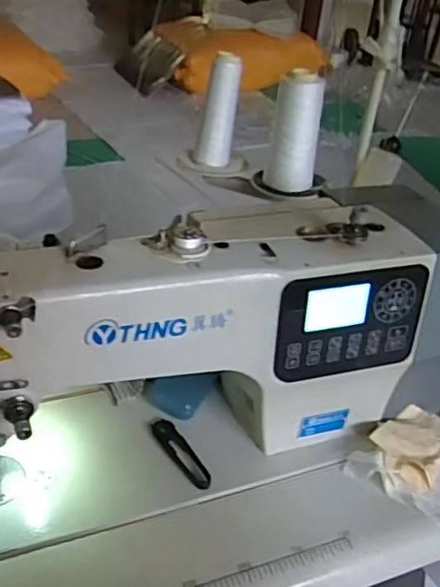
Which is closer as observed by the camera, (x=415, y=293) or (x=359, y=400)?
(x=415, y=293)

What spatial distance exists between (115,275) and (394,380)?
330mm

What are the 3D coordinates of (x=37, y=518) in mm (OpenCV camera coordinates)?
(-170, 210, 563)

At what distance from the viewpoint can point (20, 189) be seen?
1.85m

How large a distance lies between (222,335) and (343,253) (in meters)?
0.13

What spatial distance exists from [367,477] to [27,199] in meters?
1.52

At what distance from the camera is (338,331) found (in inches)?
22.24

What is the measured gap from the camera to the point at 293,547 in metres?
0.55

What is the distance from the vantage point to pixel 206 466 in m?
0.61

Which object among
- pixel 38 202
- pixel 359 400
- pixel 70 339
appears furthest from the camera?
pixel 38 202

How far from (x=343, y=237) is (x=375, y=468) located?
0.781 feet

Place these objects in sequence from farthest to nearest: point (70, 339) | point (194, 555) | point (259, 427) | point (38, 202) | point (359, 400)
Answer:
point (38, 202)
point (359, 400)
point (259, 427)
point (194, 555)
point (70, 339)

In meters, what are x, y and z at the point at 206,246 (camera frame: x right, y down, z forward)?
(-0.011, -0.040, 0.531)

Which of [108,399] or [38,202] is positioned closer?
[108,399]

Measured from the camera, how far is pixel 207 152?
3.332ft

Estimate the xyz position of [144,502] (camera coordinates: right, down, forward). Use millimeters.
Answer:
(-72, 201, 582)

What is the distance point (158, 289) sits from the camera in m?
0.49

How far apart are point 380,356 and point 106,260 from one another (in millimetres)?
281

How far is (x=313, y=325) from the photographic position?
1.788 ft

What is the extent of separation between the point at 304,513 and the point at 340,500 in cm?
4.1

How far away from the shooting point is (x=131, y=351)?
0.50 metres

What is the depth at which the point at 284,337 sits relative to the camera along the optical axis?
54.8cm

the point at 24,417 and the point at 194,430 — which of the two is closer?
the point at 24,417
